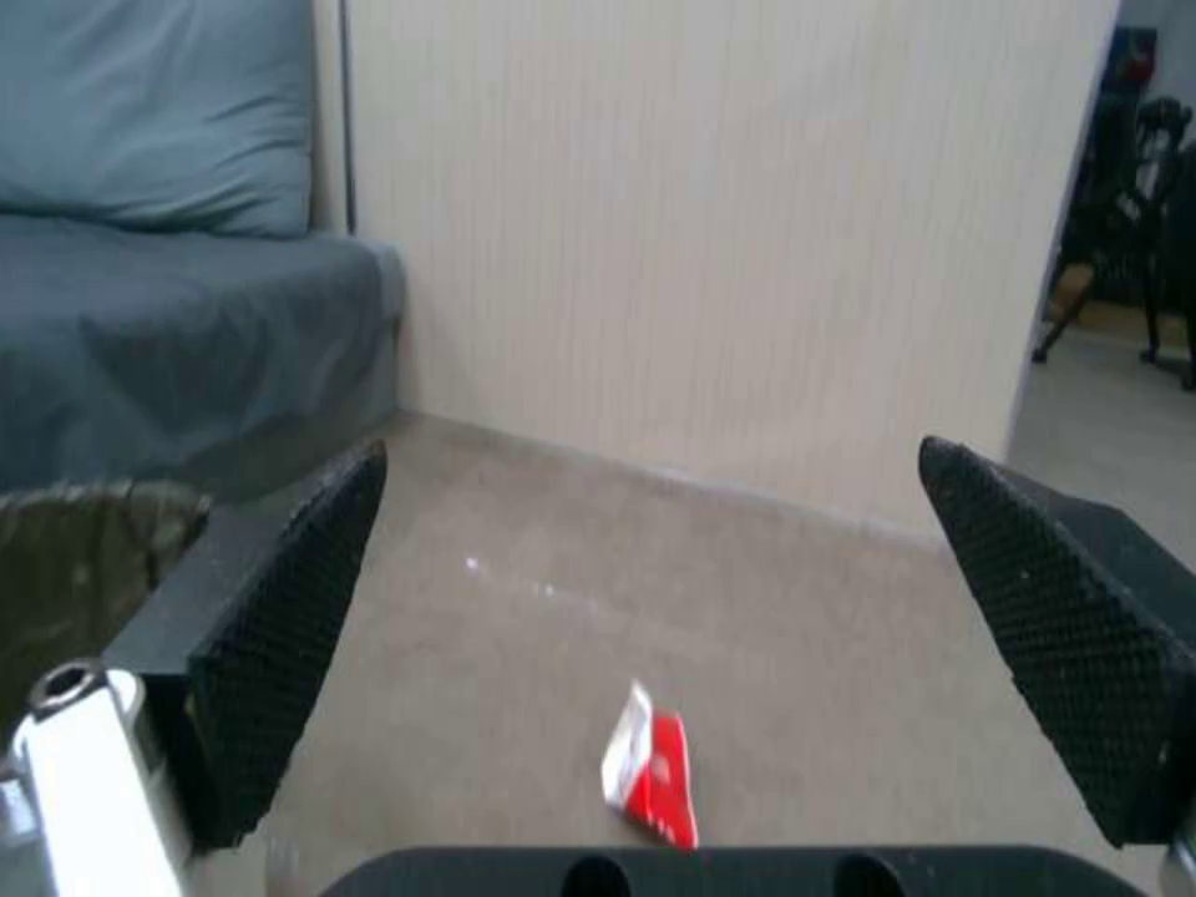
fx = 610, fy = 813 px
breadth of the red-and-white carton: 9.6cm.
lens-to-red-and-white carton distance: 63.2cm.
